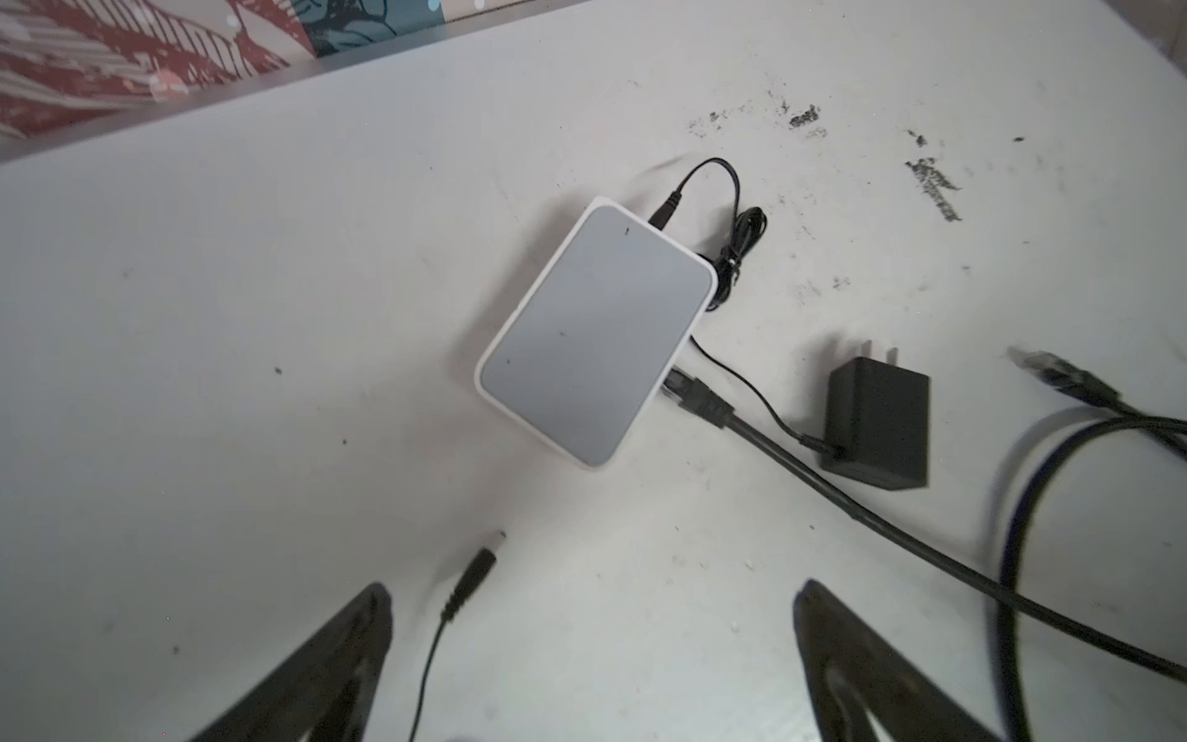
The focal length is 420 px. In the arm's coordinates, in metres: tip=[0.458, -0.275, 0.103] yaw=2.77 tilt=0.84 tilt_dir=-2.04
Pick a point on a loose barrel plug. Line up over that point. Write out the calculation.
Loose barrel plug: pixel (475, 575)
Going straight down, the gripper lands at: (564, 572)
Error right in the picture: about -0.035 m
Error up in the picture: about 0.000 m
Picture right, in the arm's axes = (cos(yaw), sin(yaw)) = (cos(2.77), sin(2.77)) = (-0.932, 0.363)
Picture up, in the arm's axes = (-sin(yaw), cos(yaw)) = (-0.363, -0.932)
Move = error right * picture right + error up * picture up = -0.035 * (-0.932, 0.363) + 0.000 * (-0.363, -0.932) = (0.033, -0.013) m
New position = tip + move = (0.458, -0.275) + (0.033, -0.013) = (0.491, -0.288) m
Distance to move = sqrt(0.033^2 + (-0.013)^2) = 0.035 m
Lined up already (within 0.02 m)? 0.035 >= 0.02, so no
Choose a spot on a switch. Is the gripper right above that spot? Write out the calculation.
Switch: pixel (594, 328)
Going straight down, the gripper lands at: (564, 572)
Error right in the picture: about 0.010 m
Error up in the picture: about 0.092 m
Picture right, in the arm's axes = (cos(yaw), sin(yaw)) = (cos(2.77), sin(2.77)) = (-0.932, 0.363)
Picture up, in the arm's axes = (-sin(yaw), cos(yaw)) = (-0.363, -0.932)
Move = error right * picture right + error up * picture up = 0.010 * (-0.932, 0.363) + 0.092 * (-0.363, -0.932) = (-0.043, -0.082) m
New position = tip + move = (0.458, -0.275) + (-0.043, -0.082) = (0.415, -0.357) m
Distance to move = sqrt((-0.043)^2 + (-0.082)^2) = 0.093 m
Lined up (within 0.02 m)? 0.093 >= 0.02, so no
